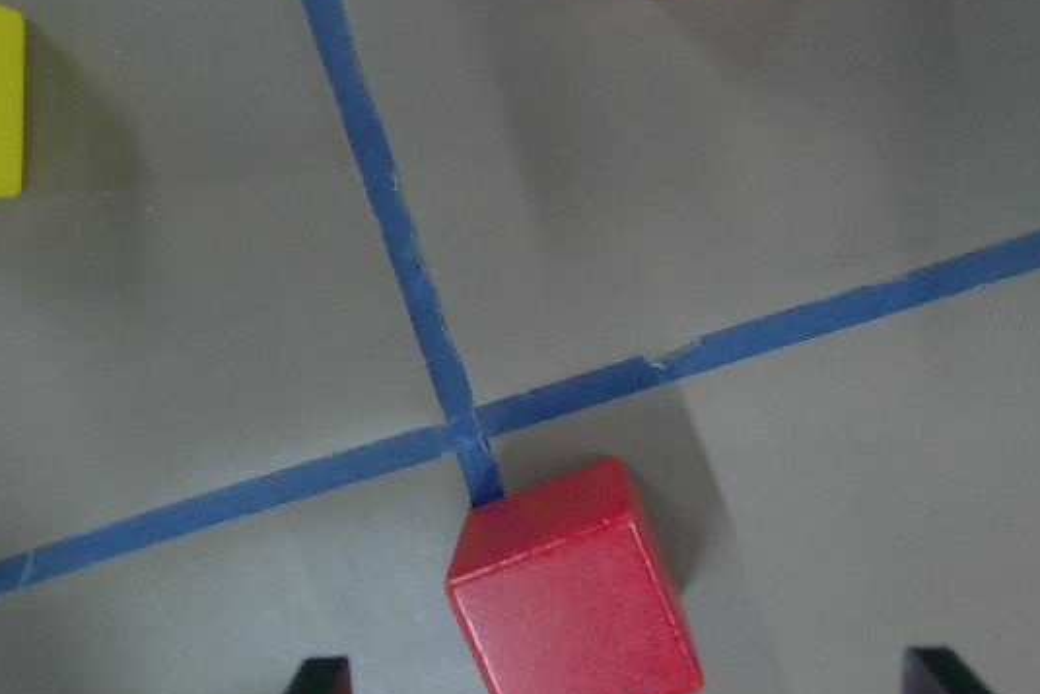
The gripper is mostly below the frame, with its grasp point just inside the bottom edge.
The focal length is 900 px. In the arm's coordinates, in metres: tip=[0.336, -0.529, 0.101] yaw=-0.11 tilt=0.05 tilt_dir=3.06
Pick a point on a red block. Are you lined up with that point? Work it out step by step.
Red block: at (560, 593)
Going straight down, the gripper lands at: (616, 576)
Gap right in the picture: about -0.014 m
Gap up in the picture: about -0.005 m
Picture right, in the arm's axes = (cos(yaw), sin(yaw)) = (cos(-0.11), sin(-0.11)) = (0.994, -0.110)
Picture up, in the arm's axes = (-sin(yaw), cos(yaw)) = (0.110, 0.994)
Move = gap right * picture right + gap up * picture up = -0.014 * (0.994, -0.110) + (-0.005) * (0.110, 0.994) = (-0.014, -0.003) m
Target = tip + move = (0.336, -0.529) + (-0.014, -0.003) = (0.322, -0.532) m
Distance to move = sqrt((-0.014)^2 + (-0.003)^2) = 0.014 m
Lined up (within 0.02 m)? 0.014 < 0.02, so yes
